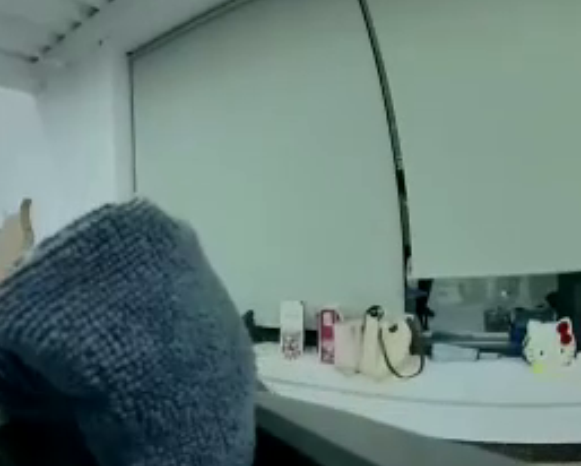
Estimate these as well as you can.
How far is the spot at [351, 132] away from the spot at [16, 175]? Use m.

3.278

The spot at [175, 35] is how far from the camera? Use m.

2.229

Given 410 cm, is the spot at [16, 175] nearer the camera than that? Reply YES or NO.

YES

